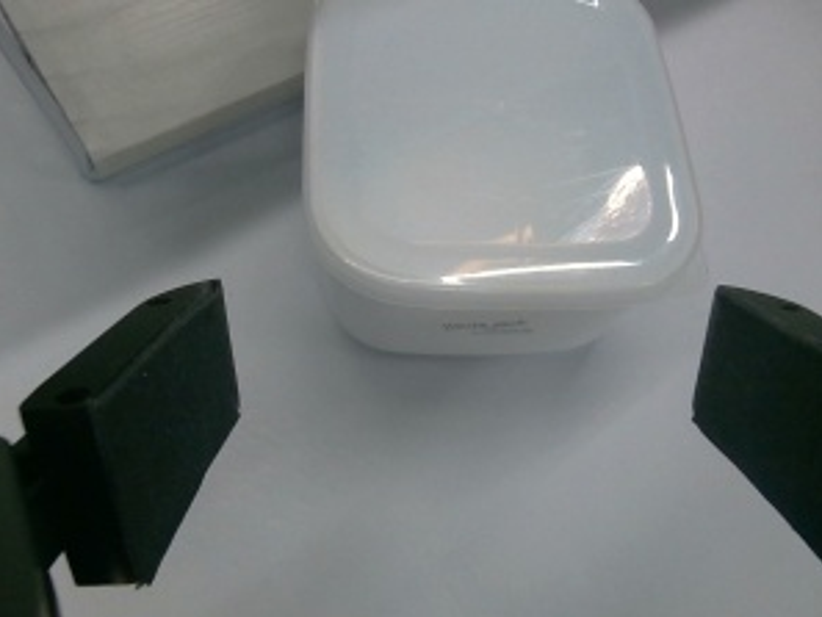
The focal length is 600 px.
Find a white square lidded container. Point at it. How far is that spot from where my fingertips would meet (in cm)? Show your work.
Where the fingertips would meet: at (452, 306), depth ≈ 10.8 cm
White square lidded container: at (499, 195), depth ≈ 16.5 cm
Ahead = object depth - fingertip depth = 16.5 - 10.8 = 5.7 cm
Right of the fingertips ≈ 1.5 cm
Down from the fingertips ≈ -3.3 cm
Total distance = √(ahead² + right² + down²) = √(5.7² + 1.5² + (-3.3)²) = 6.8 cm
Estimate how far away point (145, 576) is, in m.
0.08
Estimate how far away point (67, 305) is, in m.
0.21
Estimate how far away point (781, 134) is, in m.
0.27
